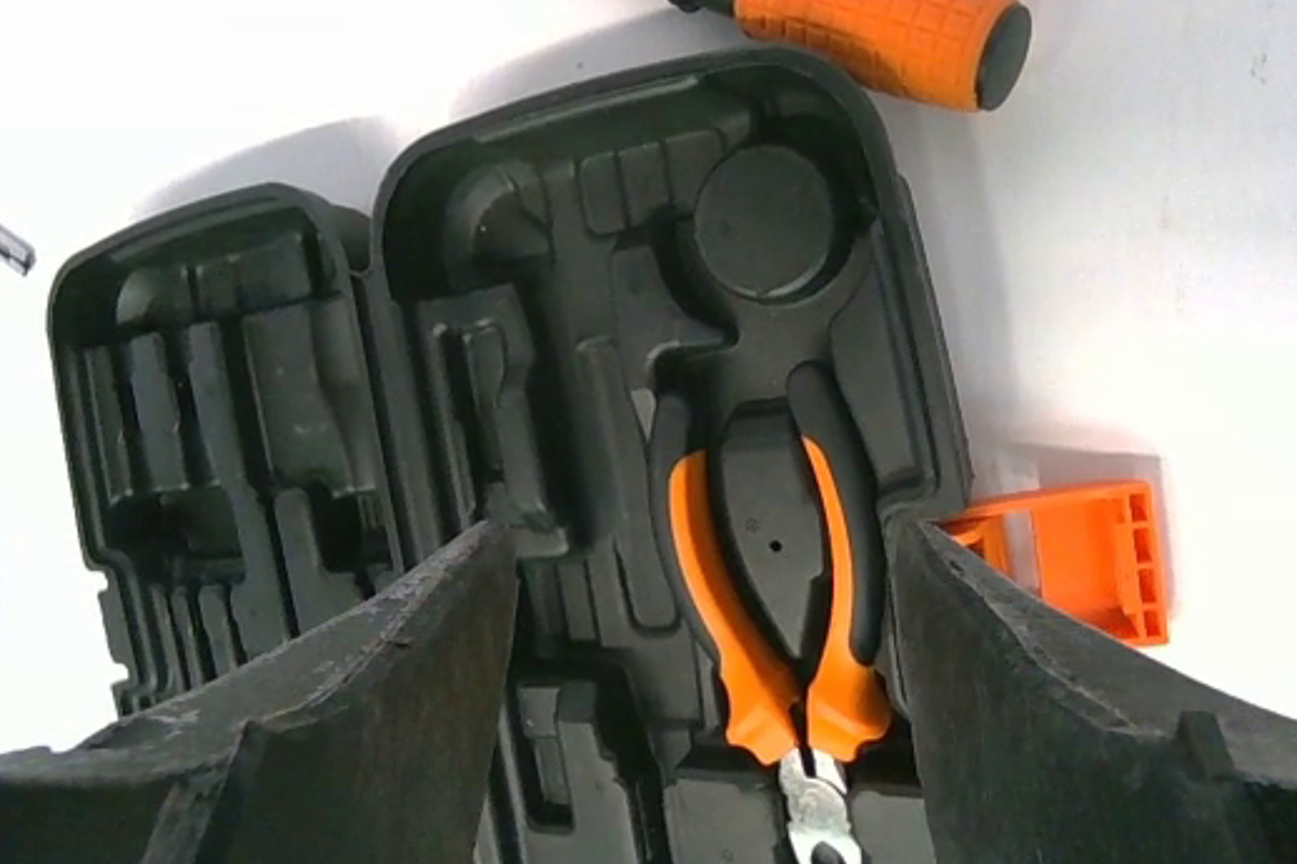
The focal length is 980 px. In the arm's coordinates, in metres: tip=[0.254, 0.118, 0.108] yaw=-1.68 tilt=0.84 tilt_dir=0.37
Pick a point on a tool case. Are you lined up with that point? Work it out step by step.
Tool case: pixel (301, 389)
Going straight down, the gripper lands at: (867, 447)
Gap right in the image ≈ -0.189 m
Gap up in the image ≈ 0.000 m
Image right, in the arm's axes = (cos(yaw), sin(yaw)) = (cos(-1.68), sin(-1.68)) = (-0.109, -0.994)
Image up, in the arm's axes = (-sin(yaw), cos(yaw)) = (0.994, -0.109)
Move = gap right · image right + gap up · image up = -0.189 · (-0.109, -0.994) + 0.000 · (0.994, -0.109) = (0.021, 0.188) m
Goal = tip + move = (0.254, 0.118) + (0.021, 0.188) = (0.275, 0.306) m
Length of the move = √(0.021² + 0.188²) = 0.189 m
Lined up (within 0.02 m)? 0.189 ≥ 0.02, so no
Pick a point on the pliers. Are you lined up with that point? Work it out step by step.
Pliers: pixel (847, 709)
Going straight down, the gripper lands at: (867, 447)
Gap right in the image ≈ -0.003 m
Gap up in the image ≈ -0.065 m
Image right, in the arm's axes = (cos(yaw), sin(yaw)) = (cos(-1.68), sin(-1.68)) = (-0.109, -0.994)
Image up, in the arm's axes = (-sin(yaw), cos(yaw)) = (0.994, -0.109)
Move = gap right · image right + gap up · image up = -0.003 · (-0.109, -0.994) + (-0.065) · (0.994, -0.109) = (-0.064, 0.010) m
Goal = tip + move = (0.254, 0.118) + (-0.064, 0.010) = (0.190, 0.128) m
Length of the move = √((-0.064)² + 0.010²) = 0.065 m
Lined up (within 0.02 m)? 0.065 ≥ 0.02, so no
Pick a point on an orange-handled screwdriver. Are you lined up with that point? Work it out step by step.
Orange-handled screwdriver: pixel (920, 33)
Going straight down, the gripper lands at: (867, 447)
Gap right in the image ≈ 0.008 m
Gap up in the image ≈ 0.089 m
Image right, in the arm's axes = (cos(yaw), sin(yaw)) = (cos(-1.68), sin(-1.68)) = (-0.109, -0.994)
Image up, in the arm's axes = (-sin(yaw), cos(yaw)) = (0.994, -0.109)
Move = gap right · image right + gap up · image up = 0.008 · (-0.109, -0.994) + 0.089 · (0.994, -0.109) = (0.088, -0.018) m
Goal = tip + move = (0.254, 0.118) + (0.088, -0.018) = (0.342, 0.100) m
Length of the move = √(0.088² + (-0.018)²) = 0.090 m
Lined up (within 0.02 m)? 0.090 ≥ 0.02, so no
